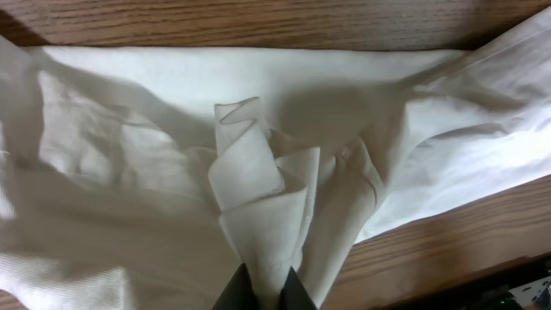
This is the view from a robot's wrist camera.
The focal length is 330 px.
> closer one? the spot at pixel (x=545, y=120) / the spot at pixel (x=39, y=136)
Should be the spot at pixel (x=39, y=136).
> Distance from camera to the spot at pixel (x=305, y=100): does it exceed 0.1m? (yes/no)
yes
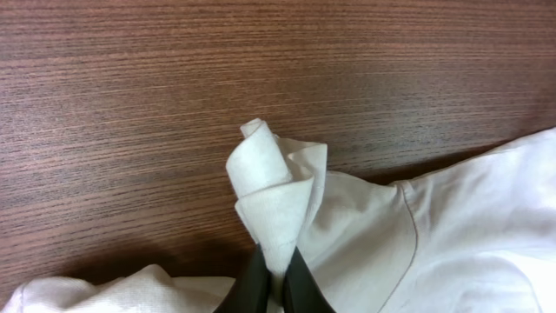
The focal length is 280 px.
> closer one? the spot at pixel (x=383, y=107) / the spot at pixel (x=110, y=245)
Should be the spot at pixel (x=110, y=245).
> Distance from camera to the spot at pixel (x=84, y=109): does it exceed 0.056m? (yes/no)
yes
